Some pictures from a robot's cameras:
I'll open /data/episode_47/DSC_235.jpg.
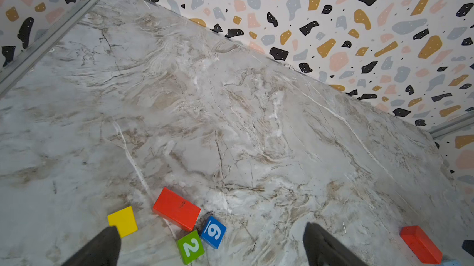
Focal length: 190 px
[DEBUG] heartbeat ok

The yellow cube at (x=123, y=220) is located 20 cm from the end effector's fingertips.
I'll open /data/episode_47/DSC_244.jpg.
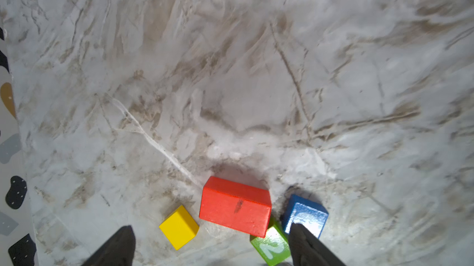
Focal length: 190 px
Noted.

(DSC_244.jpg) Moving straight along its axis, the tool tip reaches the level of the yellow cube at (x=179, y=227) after 7 cm.
